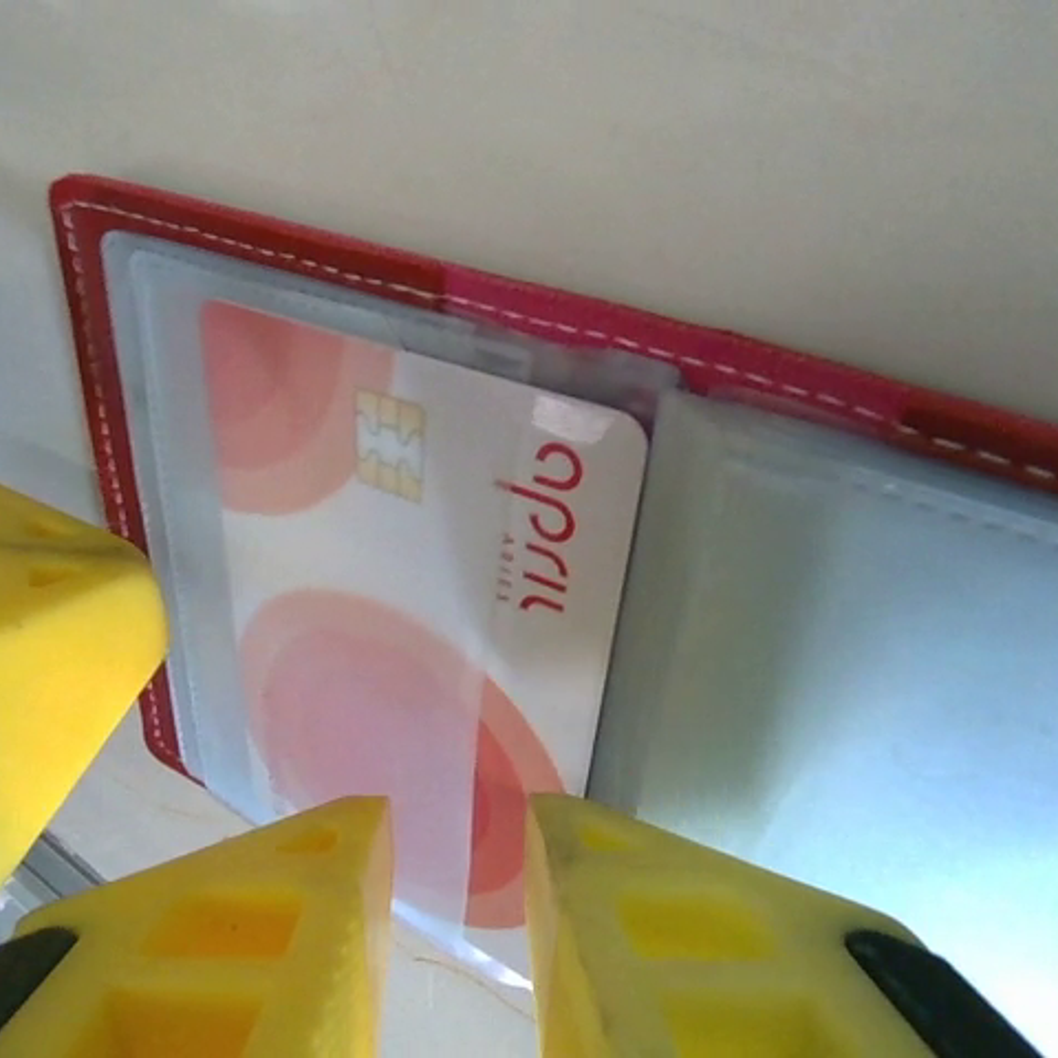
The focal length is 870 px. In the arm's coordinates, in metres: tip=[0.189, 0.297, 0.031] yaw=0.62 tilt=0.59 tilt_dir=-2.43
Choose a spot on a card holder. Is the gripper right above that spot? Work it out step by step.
Card holder: pixel (102, 289)
Going straight down, the gripper lands at: (516, 770)
Offset right in the picture ≈ -0.065 m
Offset up in the picture ≈ 0.047 m
Picture right, in the arm's axes = (cos(yaw), sin(yaw)) = (cos(0.62), sin(0.62)) = (0.814, 0.581)
Picture up, in the arm's axes = (-sin(yaw), cos(yaw)) = (-0.581, 0.814)
Move = offset right * picture right + offset up * picture up = -0.065 * (0.814, 0.581) + 0.047 * (-0.581, 0.814) = (-0.080, 0.000) m
Target = tip + move = (0.189, 0.297) + (-0.080, 0.000) = (0.109, 0.297) m
Length of the move = sqrt((-0.080)^2 + 0.000^2) = 0.080 m
Lined up (within 0.02 m)? 0.080 >= 0.02, so no
